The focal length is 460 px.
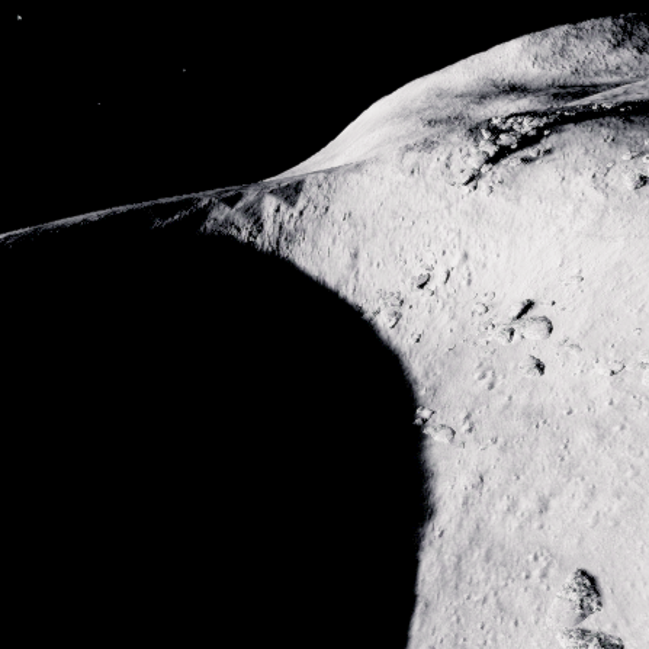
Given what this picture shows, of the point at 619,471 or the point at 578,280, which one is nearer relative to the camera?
the point at 619,471

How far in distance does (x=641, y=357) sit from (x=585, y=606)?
11.6m

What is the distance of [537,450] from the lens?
17094 mm

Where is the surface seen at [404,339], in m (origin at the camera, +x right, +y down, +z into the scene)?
(5.54, 1.03, 31.02)

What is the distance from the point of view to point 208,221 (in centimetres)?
4993

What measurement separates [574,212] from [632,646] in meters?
26.8

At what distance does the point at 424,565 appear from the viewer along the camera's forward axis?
14.5 m

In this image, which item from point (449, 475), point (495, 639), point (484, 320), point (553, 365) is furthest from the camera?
point (484, 320)

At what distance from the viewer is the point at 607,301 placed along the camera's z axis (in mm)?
22544

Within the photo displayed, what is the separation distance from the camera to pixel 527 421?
62.0ft

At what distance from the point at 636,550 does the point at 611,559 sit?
0.66 metres

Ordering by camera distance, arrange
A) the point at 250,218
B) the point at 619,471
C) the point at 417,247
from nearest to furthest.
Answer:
the point at 619,471, the point at 417,247, the point at 250,218

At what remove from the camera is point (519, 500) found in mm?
15319

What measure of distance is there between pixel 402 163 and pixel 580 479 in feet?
118

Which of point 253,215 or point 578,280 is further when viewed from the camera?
point 253,215

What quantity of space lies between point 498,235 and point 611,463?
69.3 ft

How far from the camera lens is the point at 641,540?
1134cm

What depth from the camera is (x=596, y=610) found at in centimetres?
1026

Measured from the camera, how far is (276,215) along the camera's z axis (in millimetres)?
47776

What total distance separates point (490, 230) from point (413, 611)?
27149mm

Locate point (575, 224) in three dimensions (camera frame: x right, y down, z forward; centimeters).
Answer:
(1605, -633, 2875)

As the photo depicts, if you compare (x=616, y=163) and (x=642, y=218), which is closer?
(x=642, y=218)

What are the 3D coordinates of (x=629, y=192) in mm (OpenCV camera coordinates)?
(19042, -8180, 28007)
